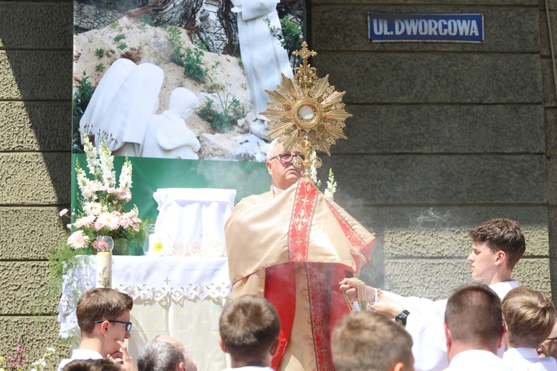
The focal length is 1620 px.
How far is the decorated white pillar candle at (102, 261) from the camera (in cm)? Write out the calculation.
Endpoints: (104, 235), (104, 287)
Real span ≈ 31.1 cm
Span in pixels = 287 - 235 = 52 px
Depth = focal length × real span / span in pixels = 1620 × 31.1 / 52 = 968.9 cm
